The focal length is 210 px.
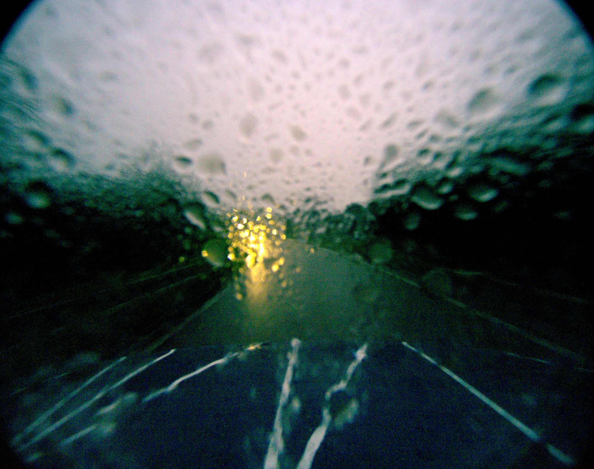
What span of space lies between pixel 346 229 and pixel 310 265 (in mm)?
64443

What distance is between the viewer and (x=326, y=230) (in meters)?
76.7

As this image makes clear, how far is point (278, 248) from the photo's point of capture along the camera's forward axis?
22.3m

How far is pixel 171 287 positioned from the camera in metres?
4.99

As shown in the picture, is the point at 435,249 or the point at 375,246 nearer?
the point at 435,249

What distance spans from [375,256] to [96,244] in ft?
67.8

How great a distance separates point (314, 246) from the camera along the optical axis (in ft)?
80.4

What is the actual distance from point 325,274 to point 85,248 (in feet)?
40.2

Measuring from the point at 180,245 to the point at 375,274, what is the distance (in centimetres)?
1734

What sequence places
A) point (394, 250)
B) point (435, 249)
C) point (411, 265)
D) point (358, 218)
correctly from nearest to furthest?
point (411, 265) < point (435, 249) < point (394, 250) < point (358, 218)

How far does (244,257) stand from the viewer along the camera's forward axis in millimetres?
14077

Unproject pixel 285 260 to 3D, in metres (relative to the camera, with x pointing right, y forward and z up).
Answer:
(-0.75, 12.76, -1.43)

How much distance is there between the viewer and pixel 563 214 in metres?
7.86

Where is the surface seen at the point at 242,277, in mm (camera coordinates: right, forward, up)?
(-2271, 8484, -1648)

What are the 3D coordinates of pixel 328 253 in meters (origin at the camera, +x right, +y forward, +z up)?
(2.51, 17.21, -1.40)

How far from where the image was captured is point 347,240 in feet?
139

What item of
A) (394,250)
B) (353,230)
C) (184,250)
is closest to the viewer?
(394,250)

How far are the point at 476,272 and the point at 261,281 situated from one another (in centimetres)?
962

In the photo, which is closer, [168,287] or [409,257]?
[168,287]

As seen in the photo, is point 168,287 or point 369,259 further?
point 369,259

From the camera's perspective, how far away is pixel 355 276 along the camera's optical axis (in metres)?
8.32

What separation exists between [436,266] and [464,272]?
1968 millimetres

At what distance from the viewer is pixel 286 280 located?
7.35m
